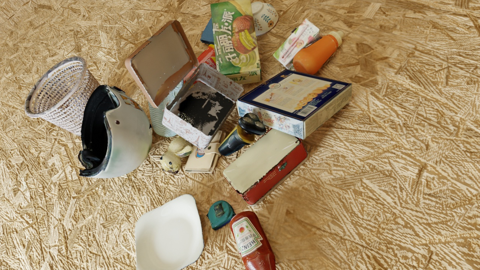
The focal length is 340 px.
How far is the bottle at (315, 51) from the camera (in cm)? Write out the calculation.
Endpoints: (298, 72), (339, 31)
True span ~ 14.2 cm
Span in the image = sqrt((339 - 298)**2 + (72 - 31)**2) = 58 px
Depth = focal length * true span / span in the image = 340 * 14.2 / 58 = 83.2 cm
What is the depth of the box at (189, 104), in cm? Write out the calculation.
Endpoints: (142, 44), (221, 125)
True span ~ 26.6 cm
Span in the image = sqrt((221 - 142)**2 + (125 - 44)**2) = 113 px
Depth = focal length * true span / span in the image = 340 * 26.6 / 113 = 80.0 cm
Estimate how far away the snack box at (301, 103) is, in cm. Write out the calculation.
Endpoints: (238, 113), (351, 84)
True span ~ 25.6 cm
Span in the image = sqrt((351 - 238)**2 + (113 - 84)**2) = 117 px
Depth = focal length * true span / span in the image = 340 * 25.6 / 117 = 74.4 cm
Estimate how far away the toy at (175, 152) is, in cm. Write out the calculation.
Endpoints: (186, 140), (165, 171)
True span ~ 9.4 cm
Span in the image = sqrt((186 - 165)**2 + (171 - 140)**2) = 37 px
Depth = focal length * true span / span in the image = 340 * 9.4 / 37 = 86.4 cm
